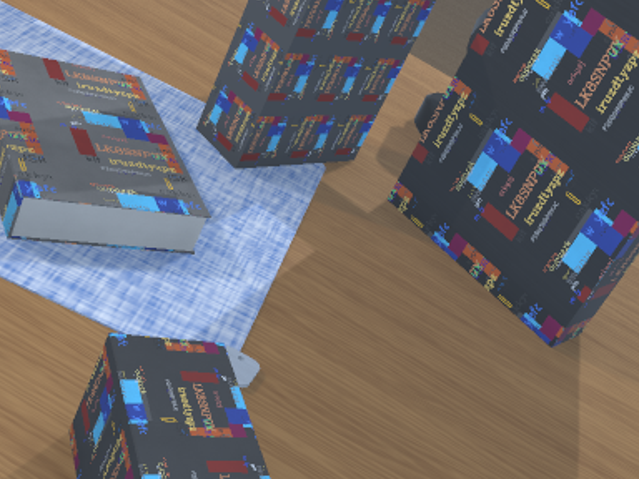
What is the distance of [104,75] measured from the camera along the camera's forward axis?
0.766 metres

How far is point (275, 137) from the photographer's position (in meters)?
0.809

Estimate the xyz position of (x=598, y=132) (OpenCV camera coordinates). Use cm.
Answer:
(21.7, -8.4, 73.3)

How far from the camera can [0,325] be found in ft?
1.806

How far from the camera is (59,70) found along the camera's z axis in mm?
742

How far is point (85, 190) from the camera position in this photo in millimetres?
628

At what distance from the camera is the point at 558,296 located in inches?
30.48

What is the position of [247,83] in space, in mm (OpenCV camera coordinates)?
(-58, -125, 782)

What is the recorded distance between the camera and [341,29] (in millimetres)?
772

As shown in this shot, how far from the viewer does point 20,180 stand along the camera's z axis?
608mm

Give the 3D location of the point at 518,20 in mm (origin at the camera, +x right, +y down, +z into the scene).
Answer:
(160, -177, 768)

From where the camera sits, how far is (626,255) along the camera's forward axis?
0.754 metres

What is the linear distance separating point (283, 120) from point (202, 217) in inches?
6.74

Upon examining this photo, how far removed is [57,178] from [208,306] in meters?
0.126
